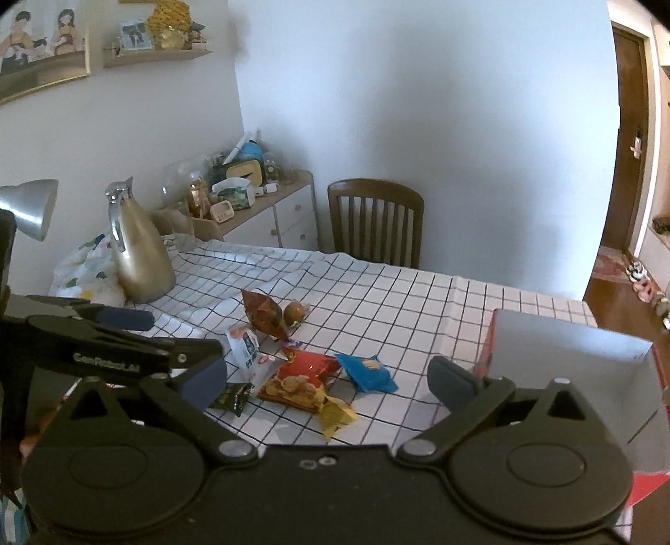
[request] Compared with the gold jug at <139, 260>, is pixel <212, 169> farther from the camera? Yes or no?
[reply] Yes
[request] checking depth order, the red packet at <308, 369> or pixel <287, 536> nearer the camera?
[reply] Pixel <287, 536>, it seems.
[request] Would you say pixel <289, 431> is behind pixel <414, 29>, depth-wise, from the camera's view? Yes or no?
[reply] No
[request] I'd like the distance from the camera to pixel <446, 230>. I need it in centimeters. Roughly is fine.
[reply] That's 123 centimetres.
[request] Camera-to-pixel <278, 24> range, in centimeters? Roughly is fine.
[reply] It's about 99 centimetres away.
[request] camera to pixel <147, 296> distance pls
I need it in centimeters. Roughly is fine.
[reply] It's about 66 centimetres away.
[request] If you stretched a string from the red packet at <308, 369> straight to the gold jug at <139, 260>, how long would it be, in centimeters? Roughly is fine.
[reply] Roughly 50 centimetres in a straight line.
